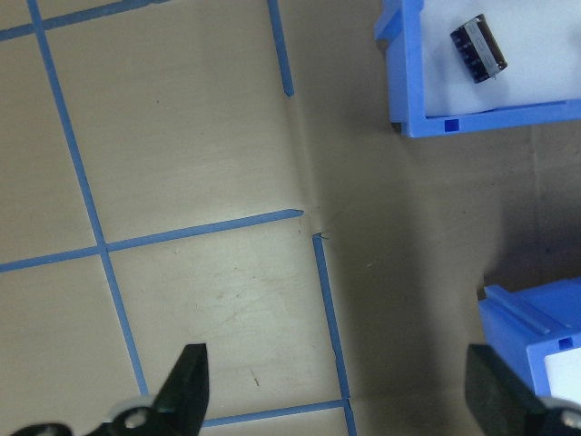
Checking: how far is the surface at 426,55 from my camera right now, in m?
0.389 metres
Work out how far the surface at 42,107 is from the camera's viewpoint. [m]
0.417 metres
What's the z-distance of the surface at 44,172 from the camera, in m?
0.430 metres
Could you check which is nearer to the camera, the surface at 267,405 or the surface at 478,124?
The surface at 478,124
The surface at 557,346 — depth, in m?
0.336 metres
